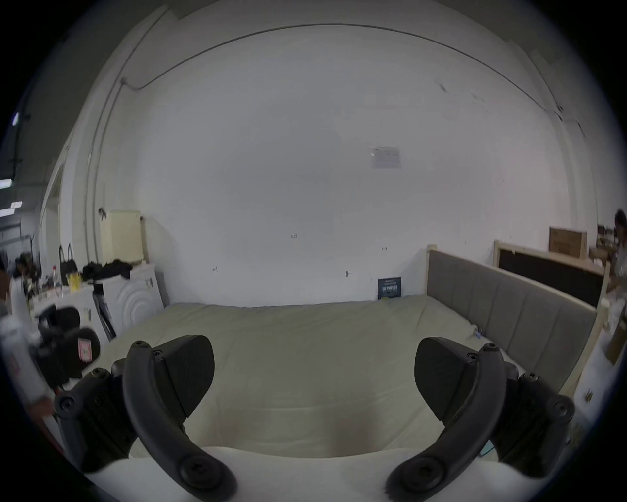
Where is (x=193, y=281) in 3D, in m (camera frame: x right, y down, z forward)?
(-0.991, 0.246, 1.305)

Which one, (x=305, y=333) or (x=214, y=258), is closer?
(x=305, y=333)

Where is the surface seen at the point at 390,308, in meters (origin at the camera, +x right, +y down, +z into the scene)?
(0.459, 0.339, 1.015)

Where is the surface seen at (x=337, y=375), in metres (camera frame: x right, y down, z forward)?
(0.085, 0.441, 0.561)

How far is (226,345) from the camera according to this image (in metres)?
0.75

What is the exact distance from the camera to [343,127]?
1.09m

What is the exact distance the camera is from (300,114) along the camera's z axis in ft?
3.56

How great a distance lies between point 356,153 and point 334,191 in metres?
0.31

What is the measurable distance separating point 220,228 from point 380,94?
1592 mm

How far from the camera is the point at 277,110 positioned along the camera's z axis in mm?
1084

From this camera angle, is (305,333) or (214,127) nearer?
(305,333)

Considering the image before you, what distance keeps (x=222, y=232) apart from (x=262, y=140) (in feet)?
2.37

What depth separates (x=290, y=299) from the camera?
128.2 centimetres

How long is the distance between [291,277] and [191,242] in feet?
2.76

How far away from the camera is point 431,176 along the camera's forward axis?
43.70 inches

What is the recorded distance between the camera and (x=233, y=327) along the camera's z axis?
3.002 feet

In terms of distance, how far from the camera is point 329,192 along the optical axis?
1.17 metres

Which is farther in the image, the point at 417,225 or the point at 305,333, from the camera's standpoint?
the point at 417,225

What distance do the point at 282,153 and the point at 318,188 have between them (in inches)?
13.82

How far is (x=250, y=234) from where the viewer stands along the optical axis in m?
1.23

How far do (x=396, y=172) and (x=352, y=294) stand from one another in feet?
2.98
